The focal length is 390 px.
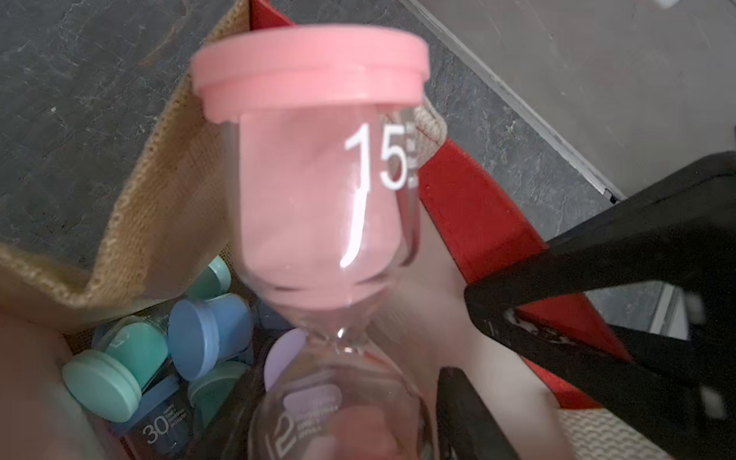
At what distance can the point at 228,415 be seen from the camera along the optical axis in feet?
0.272

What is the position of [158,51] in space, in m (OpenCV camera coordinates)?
(-0.204, -0.163, 0.352)

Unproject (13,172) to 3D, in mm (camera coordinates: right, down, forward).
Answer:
(-279, -43, 290)

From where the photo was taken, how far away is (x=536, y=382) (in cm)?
13.6

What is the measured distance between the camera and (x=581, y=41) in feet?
1.424

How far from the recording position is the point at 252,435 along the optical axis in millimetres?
81

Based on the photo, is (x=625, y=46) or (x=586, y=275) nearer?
(x=586, y=275)

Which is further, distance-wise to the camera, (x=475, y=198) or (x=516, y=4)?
(x=516, y=4)

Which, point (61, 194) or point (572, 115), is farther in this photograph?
point (572, 115)

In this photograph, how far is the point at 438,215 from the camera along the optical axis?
0.410ft

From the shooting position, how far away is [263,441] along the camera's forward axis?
78mm

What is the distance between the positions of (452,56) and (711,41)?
0.248m

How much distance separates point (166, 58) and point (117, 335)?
0.249 metres

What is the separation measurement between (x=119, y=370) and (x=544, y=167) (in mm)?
439

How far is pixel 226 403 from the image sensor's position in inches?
3.43

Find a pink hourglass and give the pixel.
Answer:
(315, 183)

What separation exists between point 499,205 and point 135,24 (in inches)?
15.75

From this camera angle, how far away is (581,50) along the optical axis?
44.1cm
